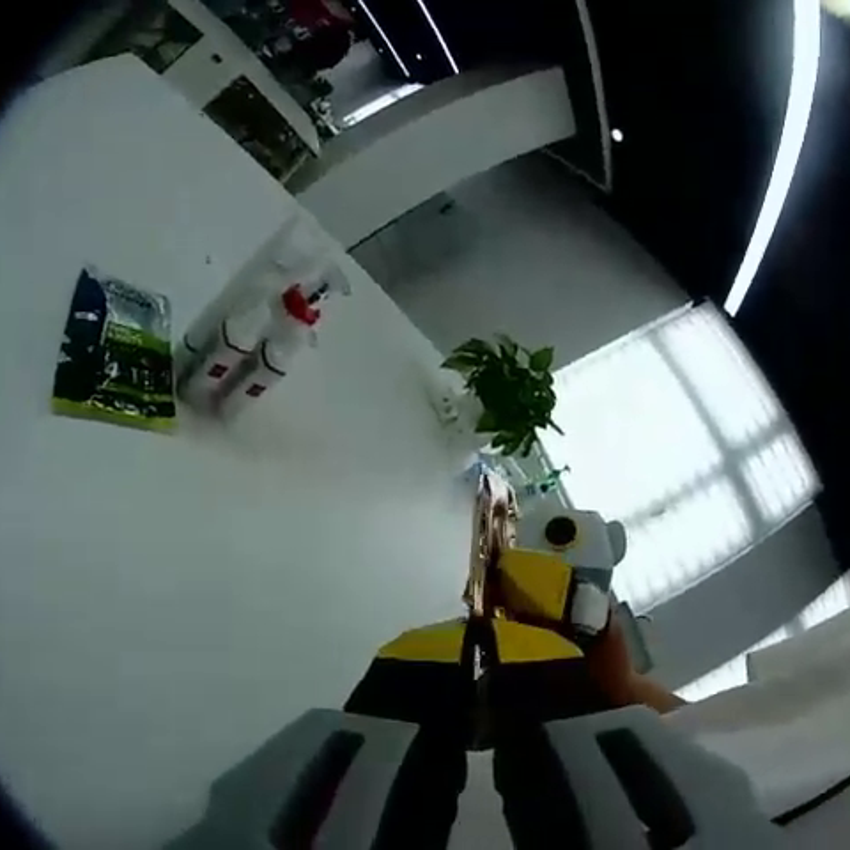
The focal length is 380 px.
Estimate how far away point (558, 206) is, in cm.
277.9
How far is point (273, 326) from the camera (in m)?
0.27
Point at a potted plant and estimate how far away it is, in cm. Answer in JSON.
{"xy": [507, 376], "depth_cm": 102.5}
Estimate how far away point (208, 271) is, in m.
0.34
